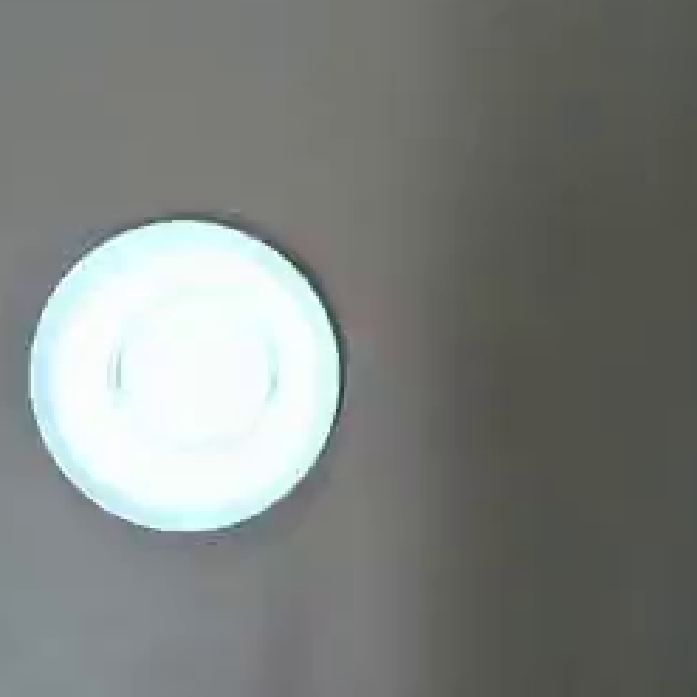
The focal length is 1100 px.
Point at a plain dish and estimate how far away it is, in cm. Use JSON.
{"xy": [187, 376], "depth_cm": 67.3}
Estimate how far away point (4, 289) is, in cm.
67.2
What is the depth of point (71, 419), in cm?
66.8
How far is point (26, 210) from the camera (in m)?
0.670
